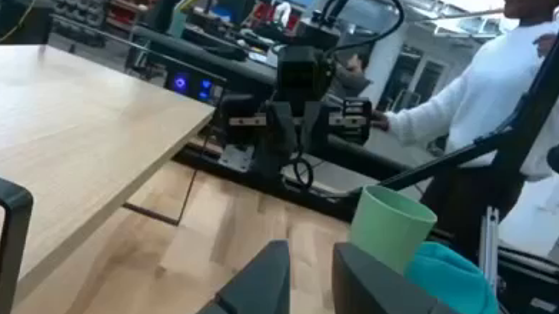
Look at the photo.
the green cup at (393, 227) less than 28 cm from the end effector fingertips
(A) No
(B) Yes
A
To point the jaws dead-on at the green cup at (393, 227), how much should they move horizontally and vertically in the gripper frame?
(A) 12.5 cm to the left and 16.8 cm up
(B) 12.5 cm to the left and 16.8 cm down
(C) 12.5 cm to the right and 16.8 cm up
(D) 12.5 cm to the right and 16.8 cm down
D
